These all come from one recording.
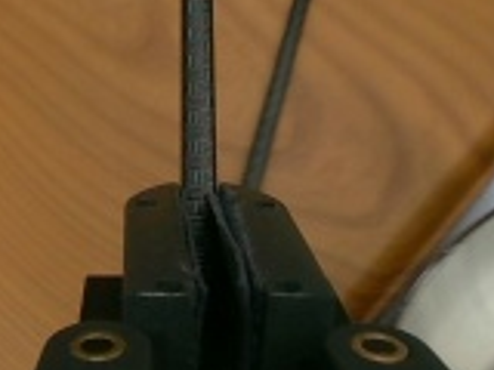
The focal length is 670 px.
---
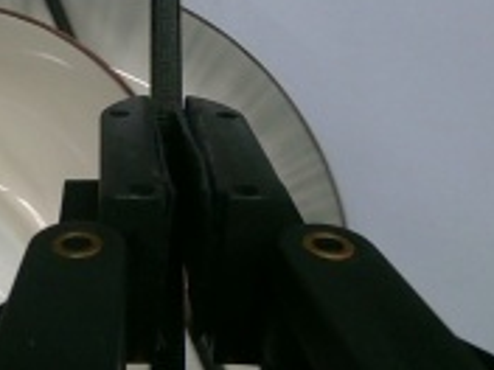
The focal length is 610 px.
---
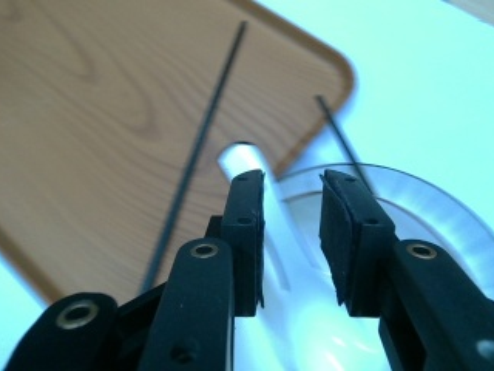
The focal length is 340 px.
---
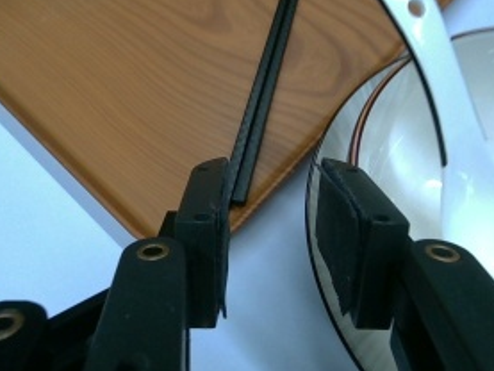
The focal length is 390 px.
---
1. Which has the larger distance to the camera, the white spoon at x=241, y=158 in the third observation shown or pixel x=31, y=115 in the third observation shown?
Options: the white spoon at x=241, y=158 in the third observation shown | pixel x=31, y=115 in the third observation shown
pixel x=31, y=115 in the third observation shown
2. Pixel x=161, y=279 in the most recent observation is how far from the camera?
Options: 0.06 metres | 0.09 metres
0.06 metres
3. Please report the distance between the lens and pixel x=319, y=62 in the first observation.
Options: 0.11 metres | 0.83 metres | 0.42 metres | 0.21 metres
0.21 metres
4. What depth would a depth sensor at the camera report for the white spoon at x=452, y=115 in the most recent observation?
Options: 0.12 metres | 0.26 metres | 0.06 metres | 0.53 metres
0.12 metres
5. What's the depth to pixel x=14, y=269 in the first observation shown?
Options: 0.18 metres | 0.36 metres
0.18 metres
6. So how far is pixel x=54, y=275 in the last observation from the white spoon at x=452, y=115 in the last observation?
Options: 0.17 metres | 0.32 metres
0.17 metres
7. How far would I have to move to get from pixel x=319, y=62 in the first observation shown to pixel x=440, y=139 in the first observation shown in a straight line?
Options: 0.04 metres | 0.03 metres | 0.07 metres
0.04 metres
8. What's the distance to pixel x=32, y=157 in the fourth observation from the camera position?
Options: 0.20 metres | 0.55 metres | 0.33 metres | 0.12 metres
0.20 metres
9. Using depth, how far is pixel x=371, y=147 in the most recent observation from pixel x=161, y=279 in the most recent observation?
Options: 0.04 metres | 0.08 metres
0.08 metres
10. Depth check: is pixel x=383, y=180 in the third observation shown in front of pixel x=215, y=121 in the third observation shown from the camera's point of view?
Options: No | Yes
Yes
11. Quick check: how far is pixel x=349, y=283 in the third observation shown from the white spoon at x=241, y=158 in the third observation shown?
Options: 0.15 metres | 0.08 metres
0.08 metres
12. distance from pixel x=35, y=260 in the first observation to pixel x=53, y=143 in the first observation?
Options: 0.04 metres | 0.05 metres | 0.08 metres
0.04 metres
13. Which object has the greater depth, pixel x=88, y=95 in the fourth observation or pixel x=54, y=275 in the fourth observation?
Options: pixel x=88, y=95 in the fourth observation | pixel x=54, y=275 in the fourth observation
pixel x=88, y=95 in the fourth observation
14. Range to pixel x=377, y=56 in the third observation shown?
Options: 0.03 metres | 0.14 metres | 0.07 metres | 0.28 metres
0.28 metres
